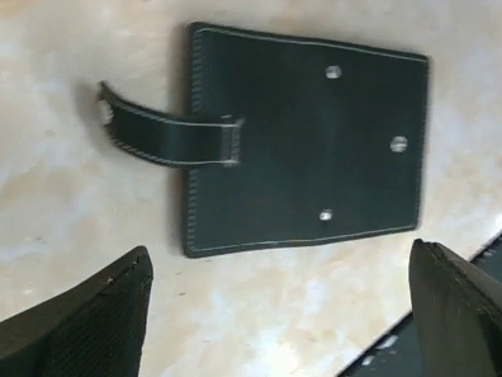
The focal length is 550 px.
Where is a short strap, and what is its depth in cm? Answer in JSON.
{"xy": [174, 141], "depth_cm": 21.9}
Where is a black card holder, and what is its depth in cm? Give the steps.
Pixel: (297, 141)
Edges: (253, 248), (268, 34)
Apparent size = √((268 − 253)² + (248 − 34)²) = 215 px
Actual size ≈ 10.2 cm
Distance from the camera = focal length × actual size ÷ apparent size = 550 × 10.2 ÷ 215 = 26.1 cm
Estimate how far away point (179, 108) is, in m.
0.245
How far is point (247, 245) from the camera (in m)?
0.265
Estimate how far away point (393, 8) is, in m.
0.311
